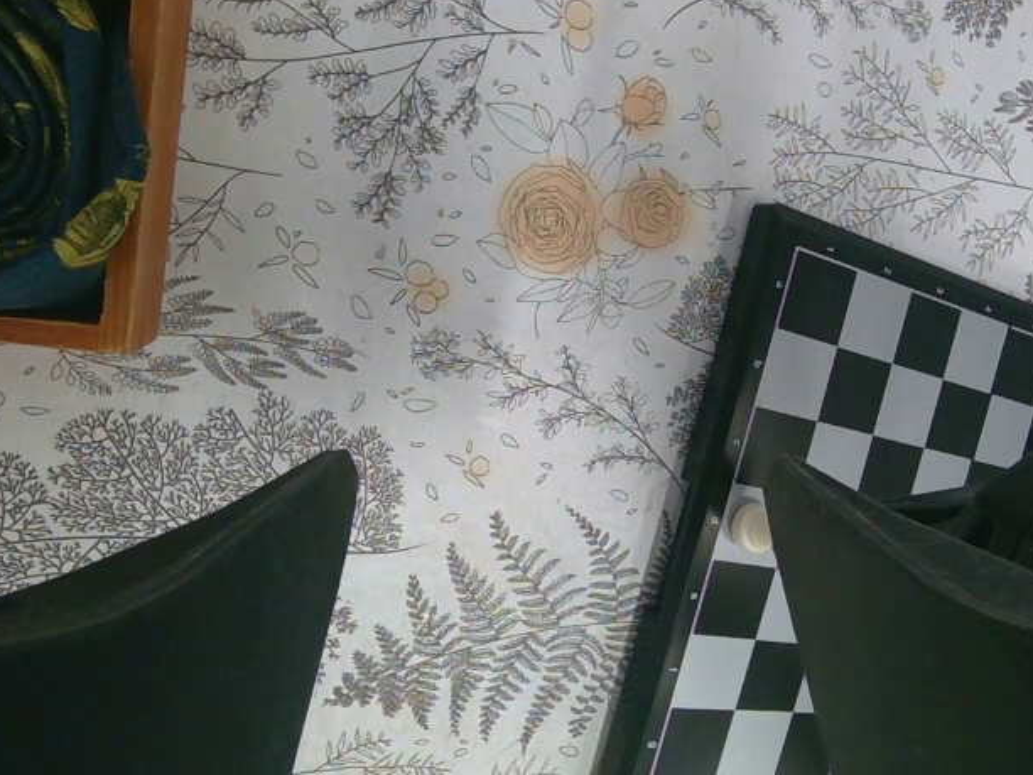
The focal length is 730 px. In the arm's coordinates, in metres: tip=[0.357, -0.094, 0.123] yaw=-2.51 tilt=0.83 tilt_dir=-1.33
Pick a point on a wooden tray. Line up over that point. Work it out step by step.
Wooden tray: at (166, 2)
Going straight down, the gripper lands at: (441, 393)
Offset right in the image ≈ -0.073 m
Offset up in the image ≈ 0.105 m
Image right, in the arm's axes = (cos(yaw), sin(yaw)) = (cos(-2.51), sin(-2.51)) = (-0.807, -0.590)
Image up, in the arm's axes = (-sin(yaw), cos(yaw)) = (0.590, -0.807)
Move = offset right * image right + offset up * image up = -0.073 * (-0.807, -0.590) + 0.105 * (0.590, -0.807) = (0.121, -0.042) m
Target = tip + move = (0.357, -0.094) + (0.121, -0.042) = (0.478, -0.136) m
Distance to move = sqrt(0.121^2 + (-0.042)^2) = 0.128 m
Lined up before moving (within 0.02 m)? 0.128 >= 0.02, so no
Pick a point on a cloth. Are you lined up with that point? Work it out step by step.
Cloth: at (0, 142)
Going straight down, the gripper lands at: (441, 393)
Offset right in the image ≈ -0.112 m
Offset up in the image ≈ 0.072 m
Image right, in the arm's axes = (cos(yaw), sin(yaw)) = (cos(-2.51), sin(-2.51)) = (-0.807, -0.590)
Image up, in the arm's axes = (-sin(yaw), cos(yaw)) = (0.590, -0.807)
Move = offset right * image right + offset up * image up = -0.112 * (-0.807, -0.590) + 0.072 * (0.590, -0.807) = (0.133, 0.008) m
Target = tip + move = (0.357, -0.094) + (0.133, 0.008) = (0.490, -0.086) m
Distance to move = sqrt(0.133^2 + 0.008^2) = 0.133 m
Lined up (within 0.02 m)? 0.133 >= 0.02, so no
